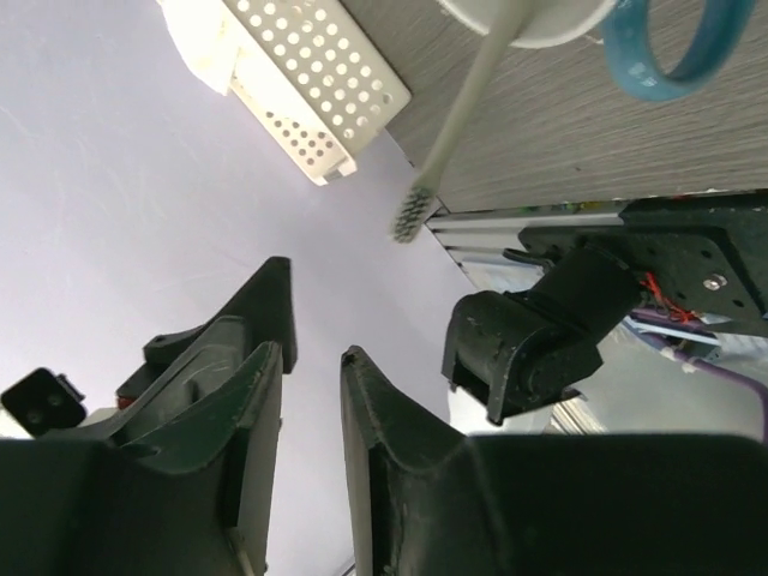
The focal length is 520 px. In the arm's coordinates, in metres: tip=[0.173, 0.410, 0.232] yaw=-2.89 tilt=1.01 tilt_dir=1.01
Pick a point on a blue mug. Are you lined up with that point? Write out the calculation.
Blue mug: at (652, 84)
Spot straight below the gripper: (618, 87)
Error right in the picture ~ 0.006 m
Error up in the picture ~ 0.007 m
Picture right, in the arm's axes = (cos(yaw), sin(yaw)) = (cos(-2.89), sin(-2.89)) = (-0.969, -0.249)
Picture up, in the arm's axes = (-sin(yaw), cos(yaw)) = (0.249, -0.969)
Move = error right * picture right + error up * picture up = 0.006 * (-0.969, -0.249) + 0.007 * (0.249, -0.969) = (-0.004, -0.008) m
Target = tip + move = (0.173, 0.410) + (-0.004, -0.008) = (0.169, 0.402) m
Length of the move = sqrt((-0.004)**2 + (-0.008)**2) = 0.009 m
Lined up (within 0.02 m)? 0.009 < 0.02, so yes
